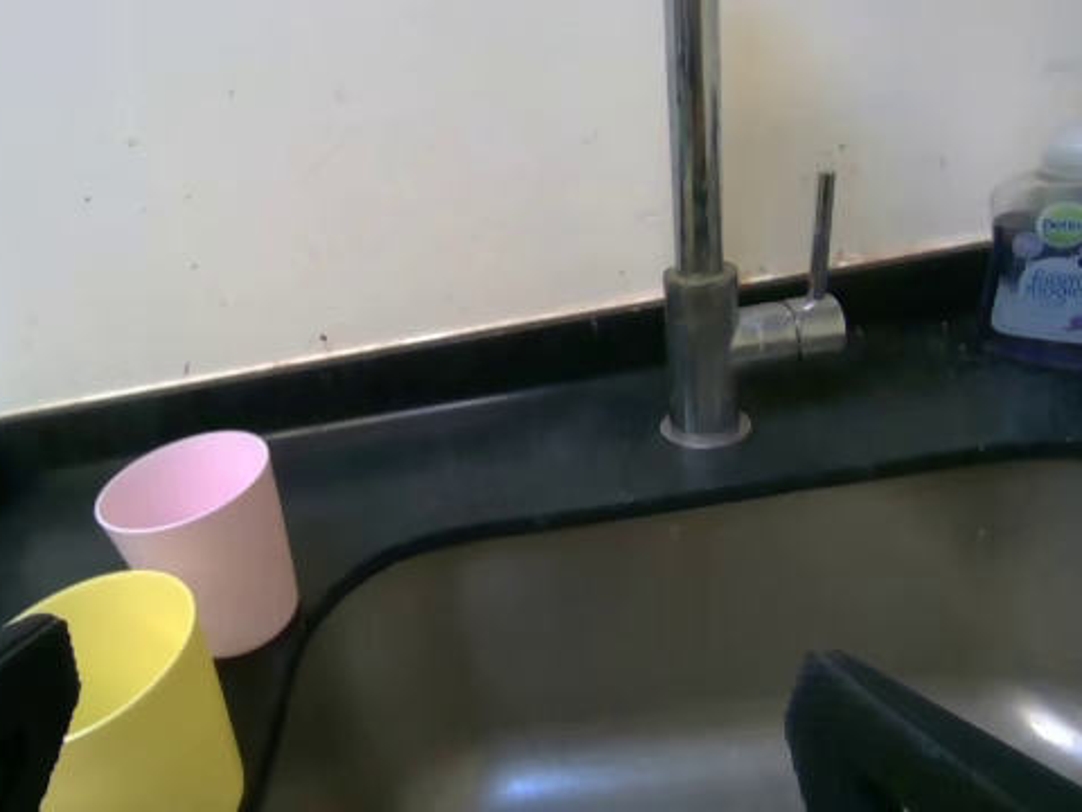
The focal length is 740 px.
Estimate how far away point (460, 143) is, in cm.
45.4
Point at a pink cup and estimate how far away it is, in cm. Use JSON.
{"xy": [197, 535], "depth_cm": 29.5}
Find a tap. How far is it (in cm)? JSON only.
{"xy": [697, 249], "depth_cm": 36.9}
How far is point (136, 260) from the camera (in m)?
0.492
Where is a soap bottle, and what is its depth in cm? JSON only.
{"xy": [1071, 237], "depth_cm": 38.0}
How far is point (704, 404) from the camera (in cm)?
40.2
